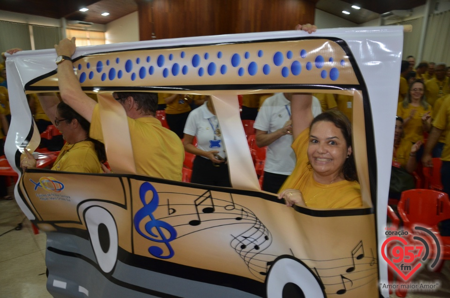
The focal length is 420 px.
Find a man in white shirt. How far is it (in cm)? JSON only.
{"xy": [277, 138], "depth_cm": 299.4}
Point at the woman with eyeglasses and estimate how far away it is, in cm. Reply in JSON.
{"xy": [75, 140], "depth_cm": 277.3}
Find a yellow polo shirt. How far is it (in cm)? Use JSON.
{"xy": [149, 146], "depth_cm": 232.7}
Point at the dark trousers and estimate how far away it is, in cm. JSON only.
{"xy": [210, 173], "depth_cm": 315.7}
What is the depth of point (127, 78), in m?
2.239
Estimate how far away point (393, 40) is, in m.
1.809
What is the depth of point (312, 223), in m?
1.944
